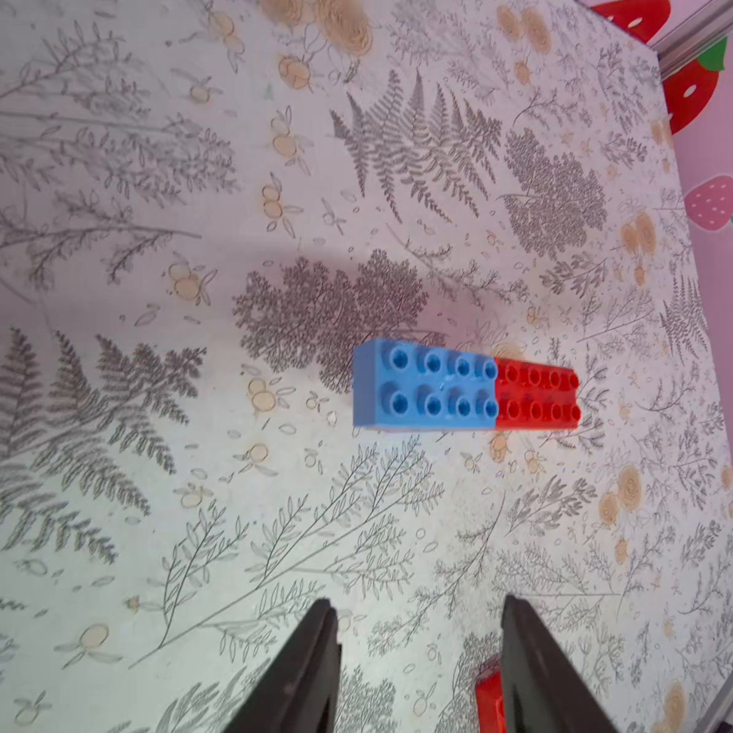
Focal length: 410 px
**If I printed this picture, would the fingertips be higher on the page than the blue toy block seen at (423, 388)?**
No.

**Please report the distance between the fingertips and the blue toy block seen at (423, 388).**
The fingertips are 85 mm from the blue toy block seen at (423, 388).

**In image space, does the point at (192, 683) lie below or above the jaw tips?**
In the image, the point at (192, 683) is below the jaw tips.

